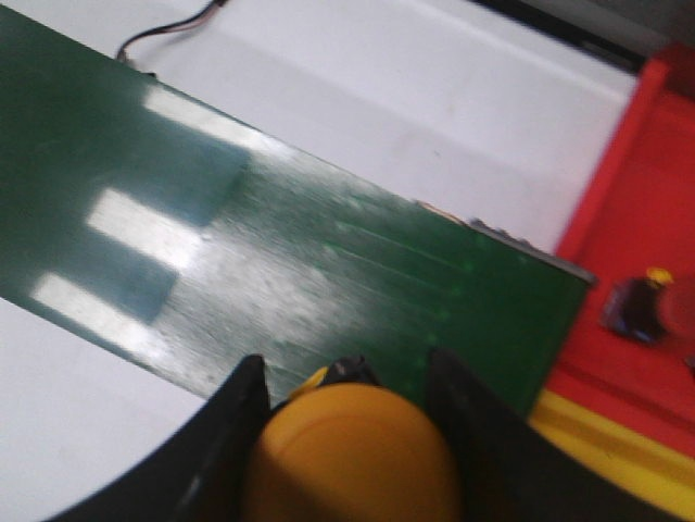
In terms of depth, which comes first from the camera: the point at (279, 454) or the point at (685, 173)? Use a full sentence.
In this photo, of the point at (279, 454) and the point at (685, 173), the one closer to the camera is the point at (279, 454).
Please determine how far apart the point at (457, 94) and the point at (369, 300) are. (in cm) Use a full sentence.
The point at (457, 94) and the point at (369, 300) are 18.1cm apart.
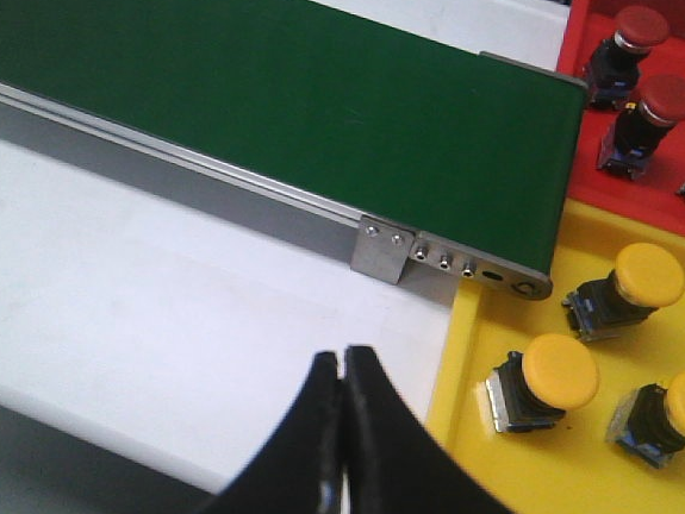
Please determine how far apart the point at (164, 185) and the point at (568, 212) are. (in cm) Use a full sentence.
The point at (164, 185) and the point at (568, 212) are 27.9cm apart.
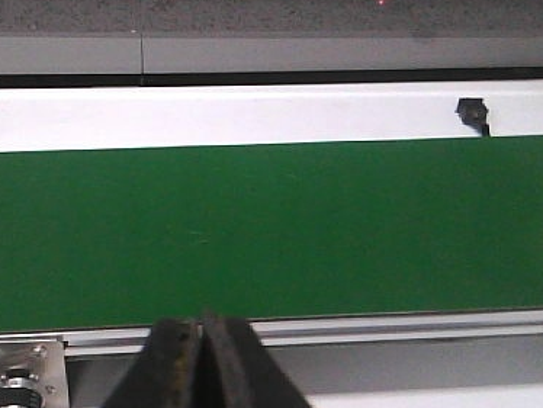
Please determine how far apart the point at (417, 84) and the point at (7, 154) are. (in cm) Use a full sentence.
The point at (417, 84) and the point at (7, 154) are 39.8cm apart.
